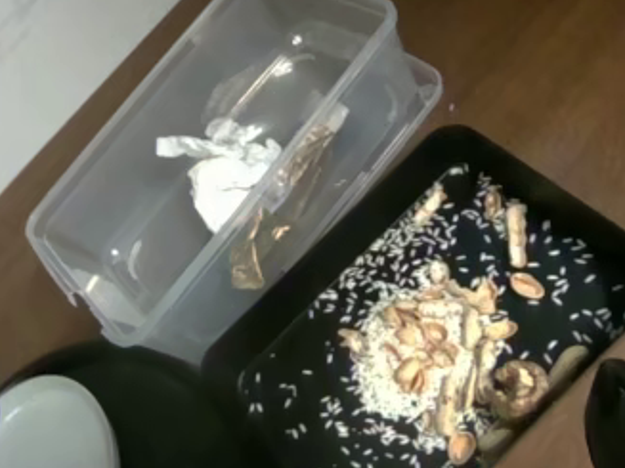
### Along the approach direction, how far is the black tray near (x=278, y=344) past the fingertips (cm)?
Approximately 30.1 cm

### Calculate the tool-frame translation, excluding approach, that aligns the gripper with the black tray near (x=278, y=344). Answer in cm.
Left: 0.9 cm / down: 25.3 cm

